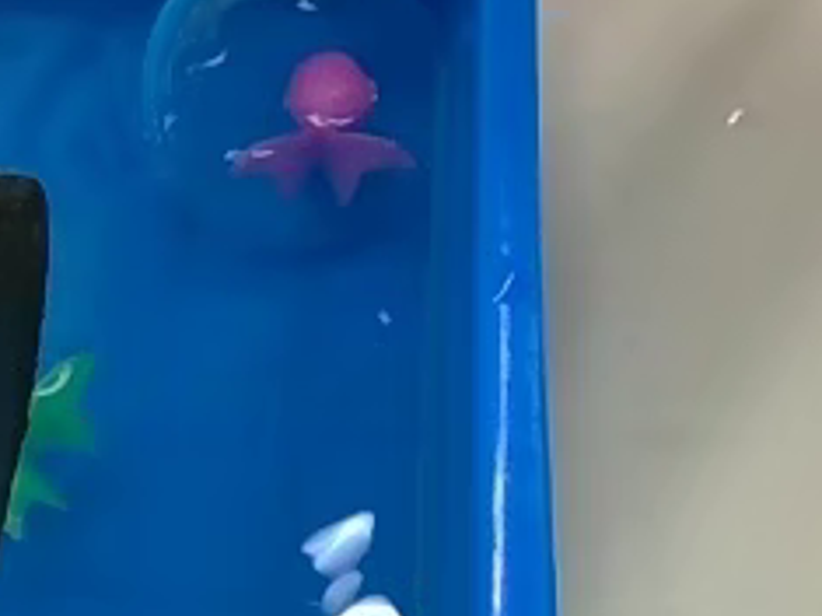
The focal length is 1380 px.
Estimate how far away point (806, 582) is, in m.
0.246
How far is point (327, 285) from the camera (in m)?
0.268
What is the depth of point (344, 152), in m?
0.279
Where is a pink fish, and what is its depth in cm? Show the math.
Pixel: (334, 96)
Edge pixels: (248, 174), (373, 104)
Size in pixels = √((373 - 248)² + (174 - 104)²) = 143 px
Real size ≈ 3.1 cm
Distance from the camera = focal length · real size / size in pixels = 1380 · 3.1 / 143 = 29.9 cm
